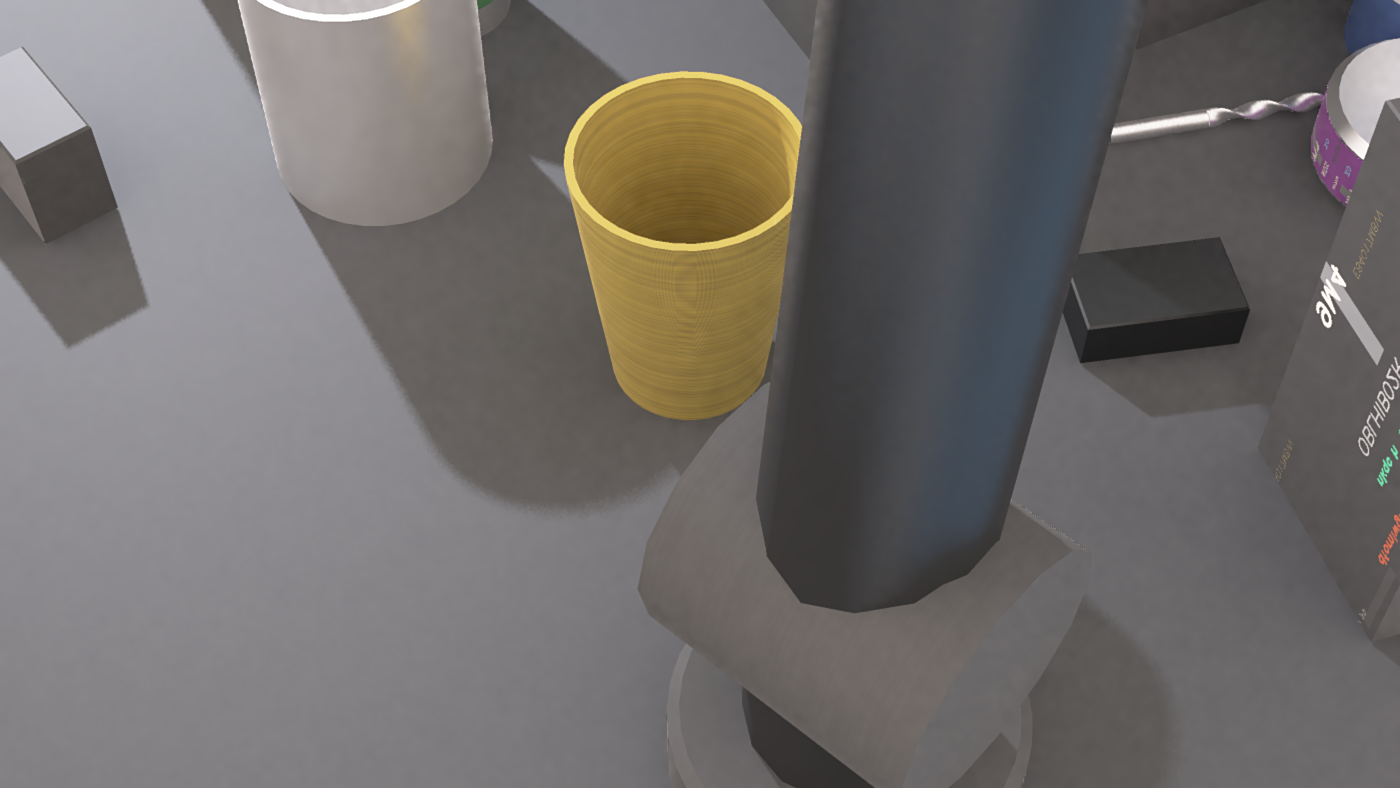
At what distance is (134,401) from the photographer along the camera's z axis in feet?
2.466

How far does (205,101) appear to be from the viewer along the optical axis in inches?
33.35

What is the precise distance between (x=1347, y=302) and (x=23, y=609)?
45.3 centimetres

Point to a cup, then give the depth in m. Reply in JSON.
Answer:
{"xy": [685, 191], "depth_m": 0.738}

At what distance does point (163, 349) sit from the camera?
30.18 inches

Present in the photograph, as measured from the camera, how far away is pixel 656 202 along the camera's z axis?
0.739 m

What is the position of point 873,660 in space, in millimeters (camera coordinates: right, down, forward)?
(45, 69, 530)

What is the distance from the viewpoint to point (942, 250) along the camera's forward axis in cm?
43.2

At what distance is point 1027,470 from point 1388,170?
0.589ft

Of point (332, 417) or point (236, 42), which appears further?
point (236, 42)

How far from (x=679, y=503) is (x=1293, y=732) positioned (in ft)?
0.797

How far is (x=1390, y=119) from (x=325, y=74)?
14.54 inches

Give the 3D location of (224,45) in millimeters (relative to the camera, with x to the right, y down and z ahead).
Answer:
(-203, -148, 868)

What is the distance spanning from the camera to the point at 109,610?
0.697 meters

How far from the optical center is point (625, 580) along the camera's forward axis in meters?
0.704

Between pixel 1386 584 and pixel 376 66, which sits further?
pixel 376 66

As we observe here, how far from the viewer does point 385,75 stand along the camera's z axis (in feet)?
2.438

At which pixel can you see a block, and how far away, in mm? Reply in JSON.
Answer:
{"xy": [47, 152], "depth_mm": 768}

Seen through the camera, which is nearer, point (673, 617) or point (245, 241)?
point (673, 617)
